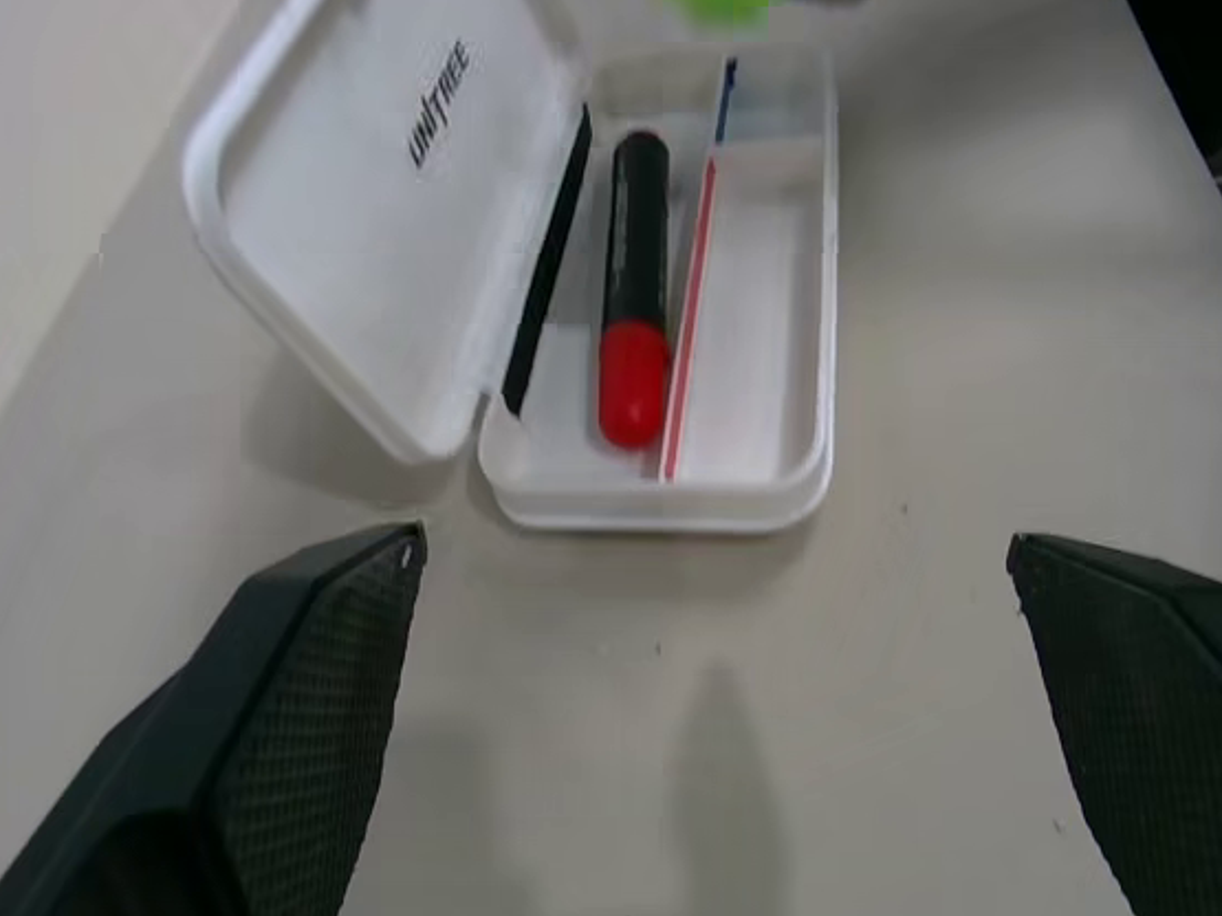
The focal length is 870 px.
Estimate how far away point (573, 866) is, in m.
0.17
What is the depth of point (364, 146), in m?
0.18
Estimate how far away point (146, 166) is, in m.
0.36
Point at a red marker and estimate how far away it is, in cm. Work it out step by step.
Pixel: (635, 357)
Endpoints: (606, 288), (666, 292)
Apparent size = sqrt((666 - 606)^2 + (292 - 288)^2) = 60 px
True size ≈ 1.6 cm
Distance = focal length * true size / apparent size = 870 * 1.6 / 60 = 23.2 cm
